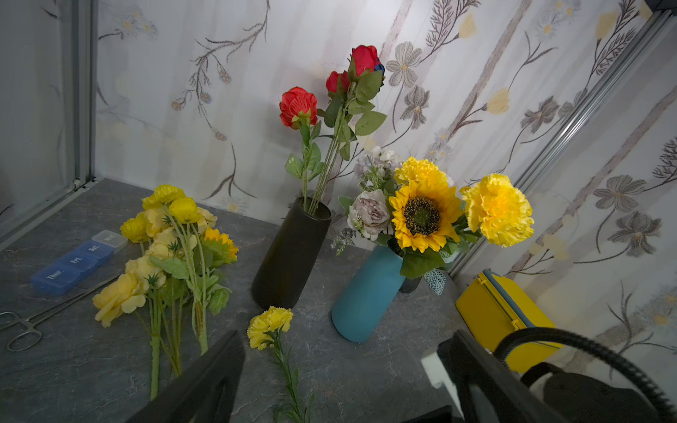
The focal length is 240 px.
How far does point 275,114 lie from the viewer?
1.870ft

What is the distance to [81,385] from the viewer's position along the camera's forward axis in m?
0.268

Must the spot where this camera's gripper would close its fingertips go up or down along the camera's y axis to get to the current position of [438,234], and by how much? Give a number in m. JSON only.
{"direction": "up", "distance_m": 0.021}

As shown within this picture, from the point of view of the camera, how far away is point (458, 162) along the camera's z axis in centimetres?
77.0

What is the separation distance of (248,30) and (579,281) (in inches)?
40.06

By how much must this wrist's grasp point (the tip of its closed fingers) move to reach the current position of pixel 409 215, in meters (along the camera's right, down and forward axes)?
(0.082, -0.043, 0.204)

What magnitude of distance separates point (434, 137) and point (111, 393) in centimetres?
80.5

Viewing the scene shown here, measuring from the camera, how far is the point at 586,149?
28.34 inches

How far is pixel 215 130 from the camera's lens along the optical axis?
55.4cm

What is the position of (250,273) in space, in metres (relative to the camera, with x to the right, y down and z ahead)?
(-0.197, 0.126, 0.498)

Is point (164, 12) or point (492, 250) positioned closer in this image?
point (164, 12)

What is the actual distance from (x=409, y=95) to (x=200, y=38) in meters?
0.488

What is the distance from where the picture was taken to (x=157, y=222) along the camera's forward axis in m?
0.396

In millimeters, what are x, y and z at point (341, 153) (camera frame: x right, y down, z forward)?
(-4, -101, 458)

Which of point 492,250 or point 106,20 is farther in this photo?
point 492,250

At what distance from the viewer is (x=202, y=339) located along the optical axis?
1.047ft

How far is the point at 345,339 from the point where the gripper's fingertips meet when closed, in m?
0.432

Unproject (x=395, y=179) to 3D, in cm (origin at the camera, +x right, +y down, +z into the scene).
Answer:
(7.1, -3.8, 32.8)

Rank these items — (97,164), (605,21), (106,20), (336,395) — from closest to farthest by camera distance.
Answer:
1. (336,395)
2. (106,20)
3. (97,164)
4. (605,21)

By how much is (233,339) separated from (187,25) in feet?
1.914

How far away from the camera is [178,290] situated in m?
0.362

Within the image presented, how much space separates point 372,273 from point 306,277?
122 millimetres

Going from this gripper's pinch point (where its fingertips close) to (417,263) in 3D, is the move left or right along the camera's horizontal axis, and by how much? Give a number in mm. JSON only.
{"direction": "right", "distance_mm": 109}

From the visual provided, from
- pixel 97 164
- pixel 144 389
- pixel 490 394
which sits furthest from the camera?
pixel 97 164

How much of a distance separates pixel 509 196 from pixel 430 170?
102 millimetres

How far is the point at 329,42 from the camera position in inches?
20.71
